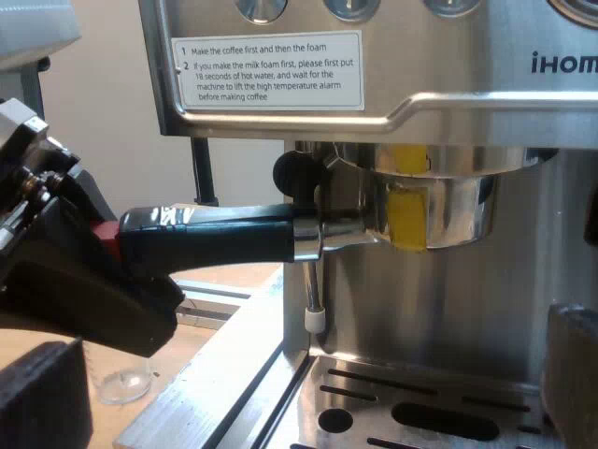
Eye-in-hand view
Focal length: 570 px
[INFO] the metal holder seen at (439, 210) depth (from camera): 23.1 centimetres.
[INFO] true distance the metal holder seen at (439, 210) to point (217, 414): 18.4 centimetres.
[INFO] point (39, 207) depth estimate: 22.3 centimetres.
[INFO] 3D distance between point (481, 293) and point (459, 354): 4.4 centimetres.
